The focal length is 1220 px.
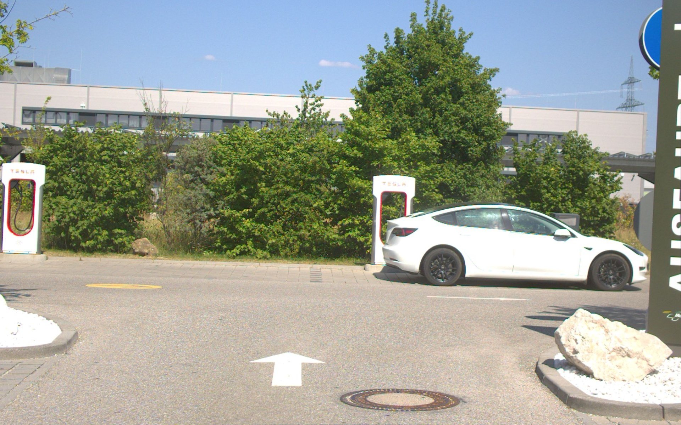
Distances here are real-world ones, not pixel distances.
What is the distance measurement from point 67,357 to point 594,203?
1724 centimetres

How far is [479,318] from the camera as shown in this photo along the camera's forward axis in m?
13.3

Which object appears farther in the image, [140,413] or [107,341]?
[107,341]

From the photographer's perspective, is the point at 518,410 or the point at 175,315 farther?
the point at 175,315

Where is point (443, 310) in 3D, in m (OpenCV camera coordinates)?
(1.24, 1.20, 14.33)

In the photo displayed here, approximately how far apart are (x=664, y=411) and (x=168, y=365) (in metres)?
3.78

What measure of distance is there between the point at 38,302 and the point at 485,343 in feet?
16.9

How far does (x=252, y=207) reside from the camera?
25599 mm

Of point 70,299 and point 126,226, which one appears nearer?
point 70,299

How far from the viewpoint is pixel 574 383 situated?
8.63 metres

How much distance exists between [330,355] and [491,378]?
5.02 ft

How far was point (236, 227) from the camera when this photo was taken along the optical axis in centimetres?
2518

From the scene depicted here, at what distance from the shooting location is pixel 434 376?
354 inches

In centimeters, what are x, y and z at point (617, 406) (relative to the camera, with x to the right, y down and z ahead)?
(178, 125, 774)

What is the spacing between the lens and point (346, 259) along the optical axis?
997 inches

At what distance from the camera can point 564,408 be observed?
25.6 feet

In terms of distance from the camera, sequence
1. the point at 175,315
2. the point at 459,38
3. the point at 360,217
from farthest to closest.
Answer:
the point at 459,38
the point at 360,217
the point at 175,315

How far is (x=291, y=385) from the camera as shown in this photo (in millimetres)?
8543

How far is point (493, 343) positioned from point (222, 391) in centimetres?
347

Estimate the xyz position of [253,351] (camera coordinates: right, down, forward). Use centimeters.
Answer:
(-70, 118, 1010)

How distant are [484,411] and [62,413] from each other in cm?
265

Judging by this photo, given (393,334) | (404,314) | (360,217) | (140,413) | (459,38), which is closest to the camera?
(140,413)

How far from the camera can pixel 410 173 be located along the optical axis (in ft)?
81.6
